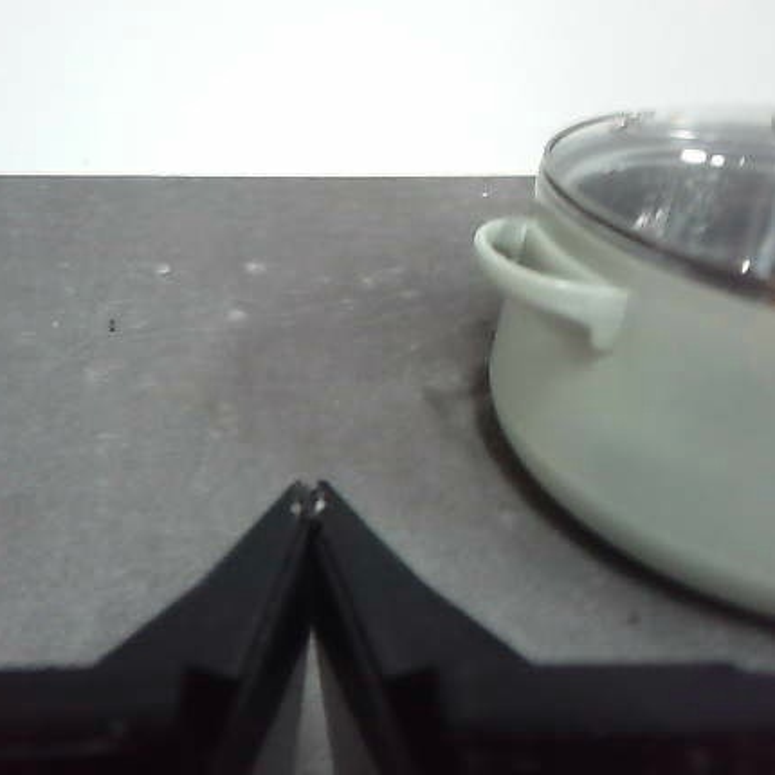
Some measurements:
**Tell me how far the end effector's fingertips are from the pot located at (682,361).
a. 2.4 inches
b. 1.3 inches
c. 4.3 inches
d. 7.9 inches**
d.

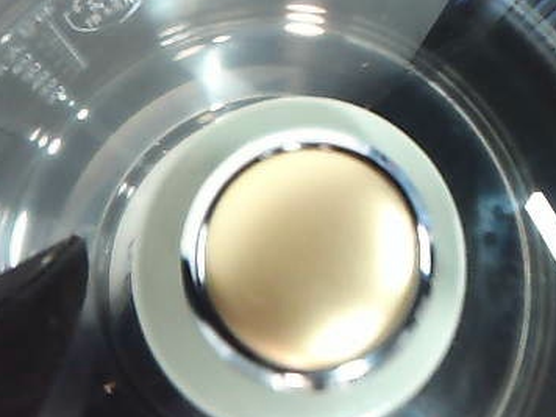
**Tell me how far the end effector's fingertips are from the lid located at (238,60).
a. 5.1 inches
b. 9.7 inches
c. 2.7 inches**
a.

